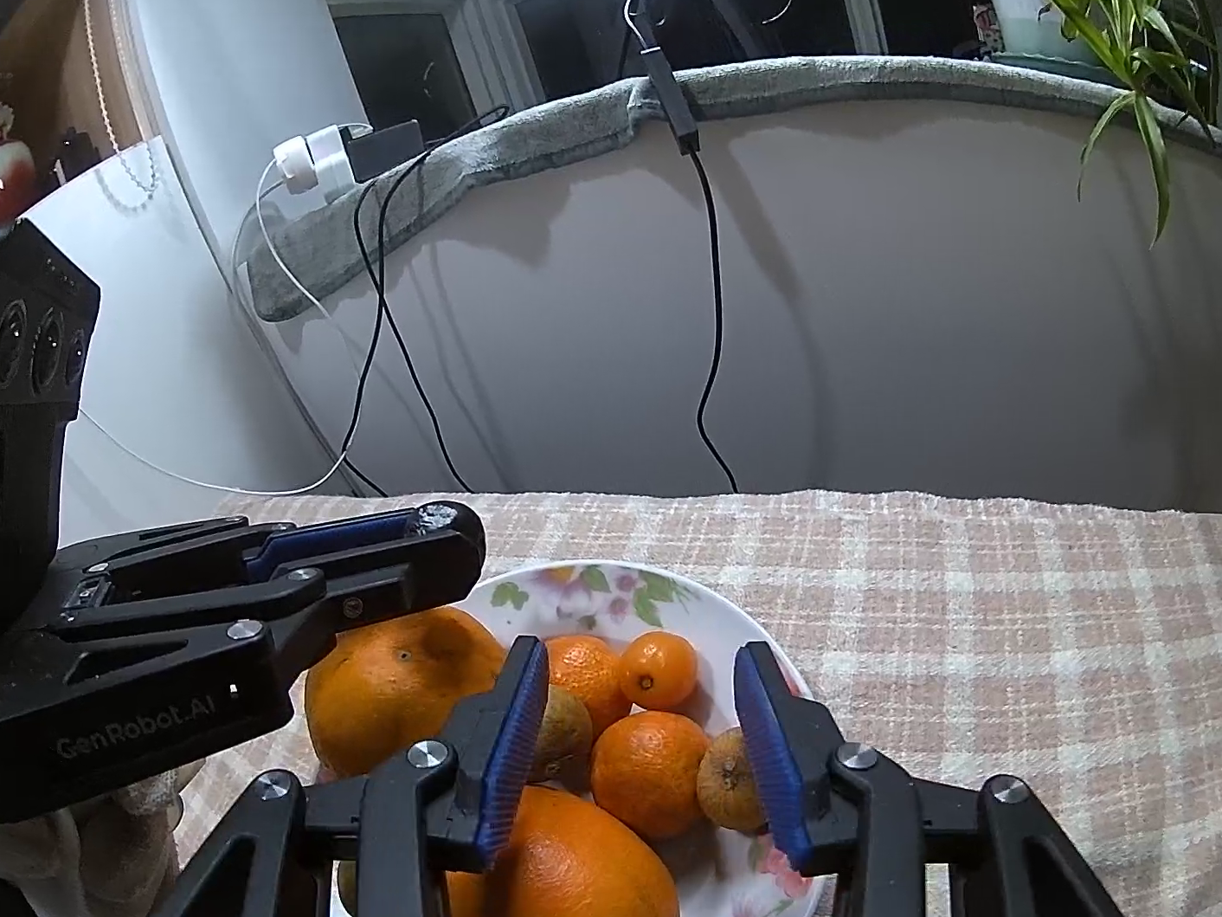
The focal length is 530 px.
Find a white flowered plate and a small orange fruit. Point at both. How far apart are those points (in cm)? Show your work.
White flowered plate: pixel (745, 911), depth ≈ 10.9 cm
Small orange fruit: pixel (659, 665), depth ≈ 15.1 cm
Difference in the image plane ≈ 6.3 cm
Depth difference = 15.1 - 10.9 = 4.2 cm
Total distance = √(difference in the image plane² + depth difference²) = √(6.3² + 4.2²) = 7.6 cm
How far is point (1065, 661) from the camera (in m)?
0.15
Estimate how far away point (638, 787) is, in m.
0.13
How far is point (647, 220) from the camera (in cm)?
30.1
